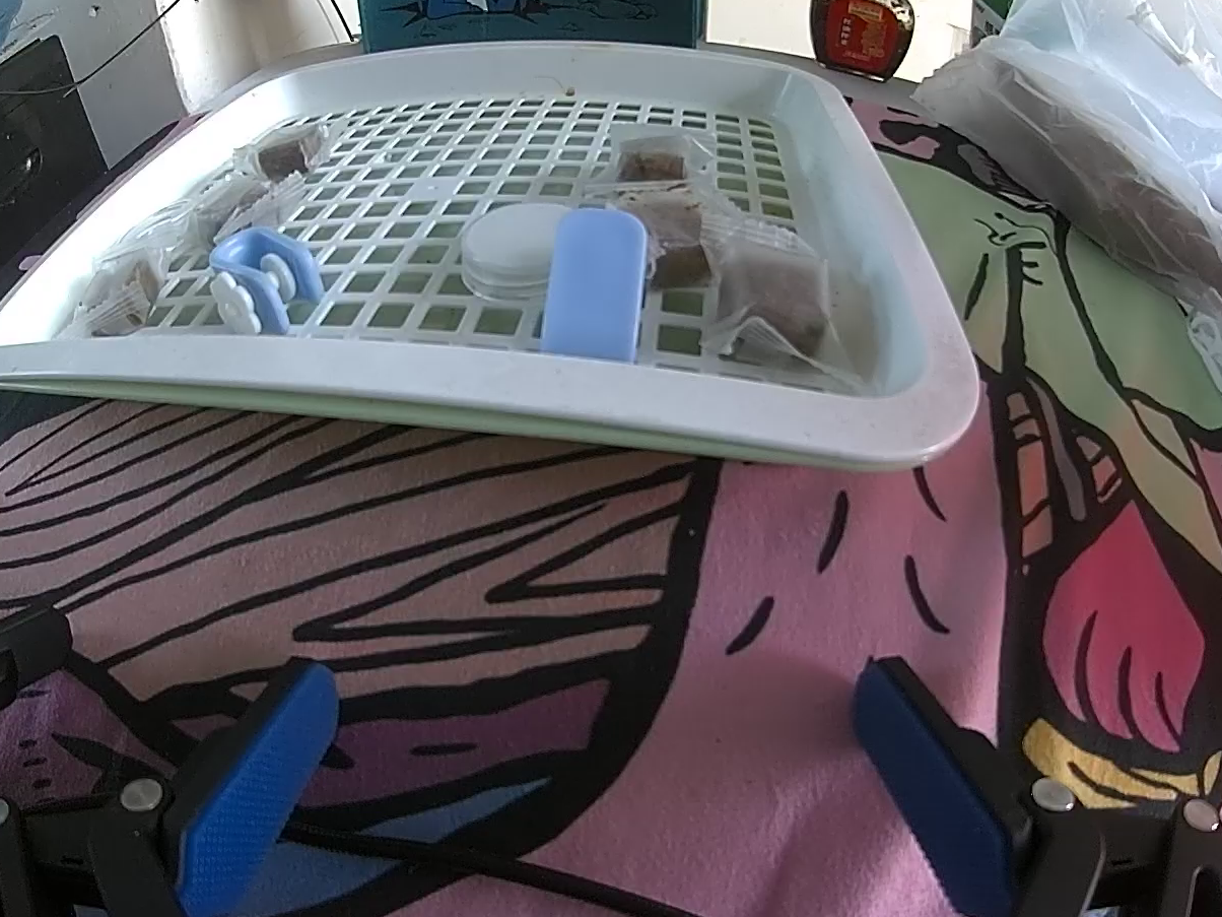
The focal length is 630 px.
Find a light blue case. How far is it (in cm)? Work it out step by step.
Pixel: (594, 284)
Opposite edges: (549, 277), (644, 288)
Apparent size = sqrt((644 - 549)^2 + (288 - 277)^2) = 96 px
Real size ≈ 2.0 cm
Distance = focal length * real size / apparent size = 630 * 2.0 / 96 = 13.1 cm
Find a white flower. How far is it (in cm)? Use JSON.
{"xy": [236, 304], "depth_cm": 14.3}
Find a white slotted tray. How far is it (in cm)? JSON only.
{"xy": [919, 427], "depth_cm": 10.6}
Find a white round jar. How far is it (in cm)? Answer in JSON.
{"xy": [513, 254], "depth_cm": 16.0}
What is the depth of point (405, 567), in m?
0.130
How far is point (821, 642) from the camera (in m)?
0.118
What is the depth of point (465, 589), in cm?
12.7
